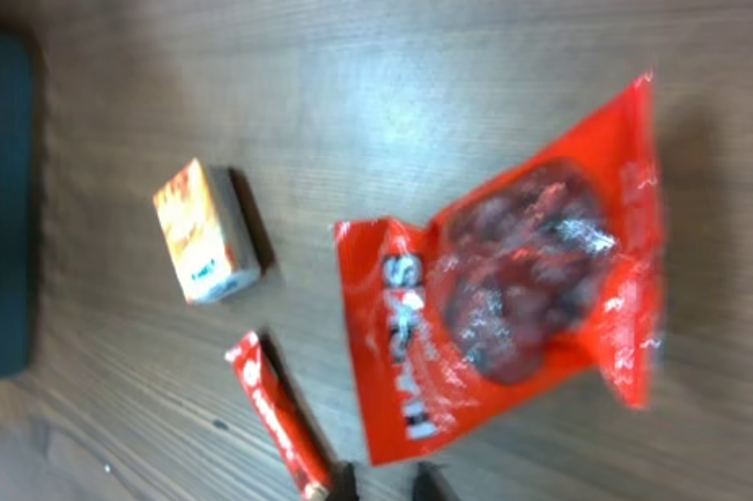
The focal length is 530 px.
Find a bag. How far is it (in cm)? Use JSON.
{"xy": [504, 298], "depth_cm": 19.4}
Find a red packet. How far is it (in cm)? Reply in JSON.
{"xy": [262, 384], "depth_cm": 31.7}
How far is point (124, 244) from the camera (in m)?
0.398
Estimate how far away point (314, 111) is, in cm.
28.8
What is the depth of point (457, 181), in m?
0.248
